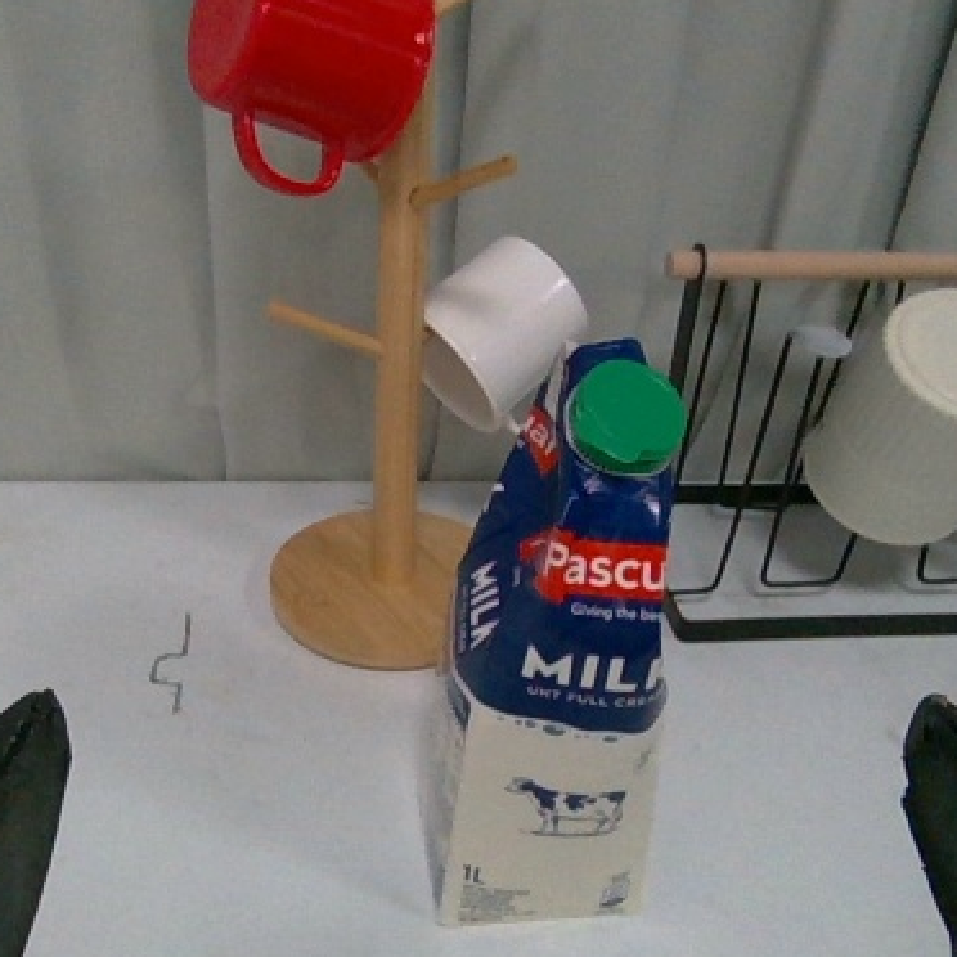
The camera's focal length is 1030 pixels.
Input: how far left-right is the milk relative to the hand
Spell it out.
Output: Right by forty-three millimetres
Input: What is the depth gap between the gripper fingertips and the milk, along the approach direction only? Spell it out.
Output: One hundred forty-nine millimetres
